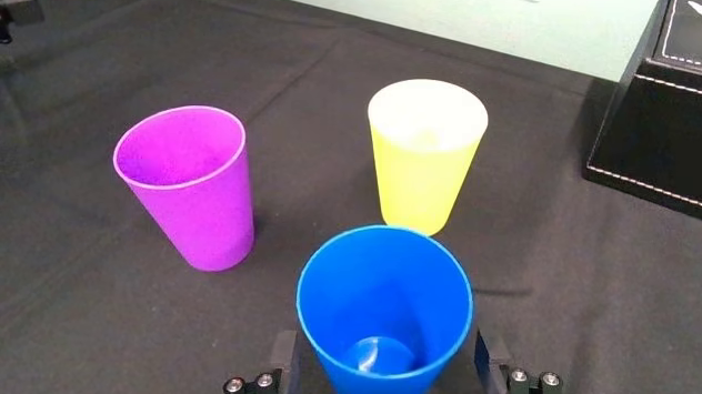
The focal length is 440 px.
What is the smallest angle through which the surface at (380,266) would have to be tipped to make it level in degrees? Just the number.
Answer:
83
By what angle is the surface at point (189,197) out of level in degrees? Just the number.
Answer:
83
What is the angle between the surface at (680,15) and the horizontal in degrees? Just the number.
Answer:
4
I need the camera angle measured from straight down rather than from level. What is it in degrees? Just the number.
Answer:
43
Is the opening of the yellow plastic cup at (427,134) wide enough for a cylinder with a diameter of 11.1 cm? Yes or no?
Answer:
no
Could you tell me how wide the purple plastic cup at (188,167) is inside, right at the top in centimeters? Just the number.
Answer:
6.0
